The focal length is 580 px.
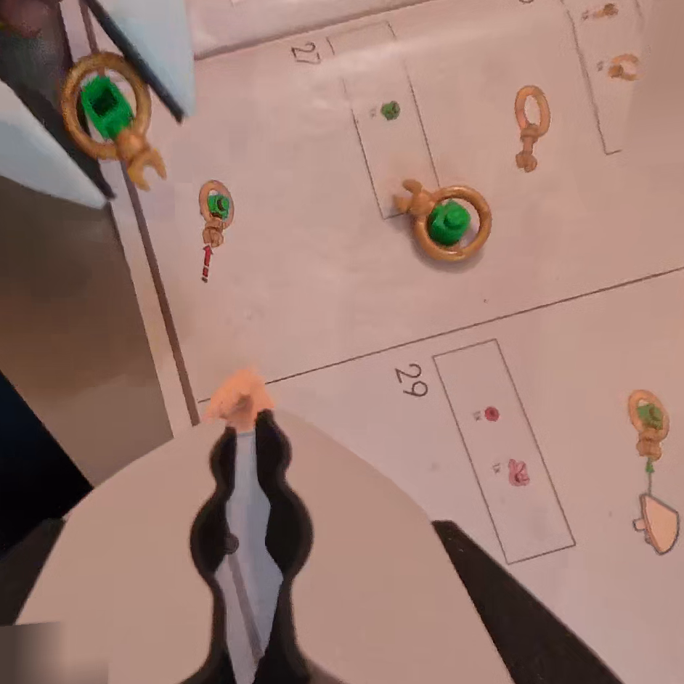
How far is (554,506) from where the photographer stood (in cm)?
14.7

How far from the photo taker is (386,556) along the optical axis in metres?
0.09

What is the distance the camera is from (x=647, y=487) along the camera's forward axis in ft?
0.50

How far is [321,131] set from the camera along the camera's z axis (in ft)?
0.60

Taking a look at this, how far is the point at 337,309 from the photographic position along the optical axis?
16.2 centimetres

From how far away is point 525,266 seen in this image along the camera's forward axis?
0.565 ft

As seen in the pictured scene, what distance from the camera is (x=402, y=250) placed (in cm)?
17.0
